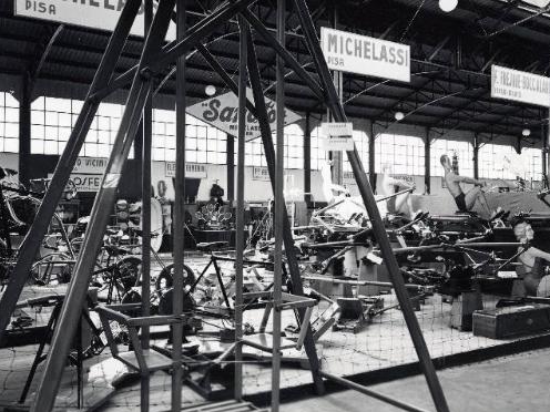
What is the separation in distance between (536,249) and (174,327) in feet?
17.1

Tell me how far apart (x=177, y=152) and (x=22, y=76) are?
18.2 metres

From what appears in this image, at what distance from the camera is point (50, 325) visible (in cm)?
328

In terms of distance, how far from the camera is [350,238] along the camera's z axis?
5.15m

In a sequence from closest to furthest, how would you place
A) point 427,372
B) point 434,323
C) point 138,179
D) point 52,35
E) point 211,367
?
point 427,372 → point 211,367 → point 434,323 → point 52,35 → point 138,179

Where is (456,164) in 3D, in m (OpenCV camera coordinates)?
(3.00, -0.69, 8.42)

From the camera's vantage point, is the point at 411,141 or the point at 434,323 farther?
the point at 411,141

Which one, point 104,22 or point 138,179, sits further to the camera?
point 138,179

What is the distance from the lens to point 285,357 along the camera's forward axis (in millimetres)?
3920

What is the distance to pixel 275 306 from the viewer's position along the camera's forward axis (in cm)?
264

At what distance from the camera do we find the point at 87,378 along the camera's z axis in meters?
3.64

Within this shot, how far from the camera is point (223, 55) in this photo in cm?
1682

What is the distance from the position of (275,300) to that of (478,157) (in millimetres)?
30810

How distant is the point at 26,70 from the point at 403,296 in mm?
18256

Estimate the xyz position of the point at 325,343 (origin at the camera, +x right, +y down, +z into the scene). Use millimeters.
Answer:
(483, 1321, 4879)

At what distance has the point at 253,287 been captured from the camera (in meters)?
6.12

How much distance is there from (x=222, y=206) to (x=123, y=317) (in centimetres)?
1670

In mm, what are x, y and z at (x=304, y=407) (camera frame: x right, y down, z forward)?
(193, 1317, 3338)

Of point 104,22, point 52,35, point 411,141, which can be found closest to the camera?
point 104,22

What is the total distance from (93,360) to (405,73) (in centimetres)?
501

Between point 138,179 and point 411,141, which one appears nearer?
point 138,179

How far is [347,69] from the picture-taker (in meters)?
6.19

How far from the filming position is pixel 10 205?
6044 millimetres
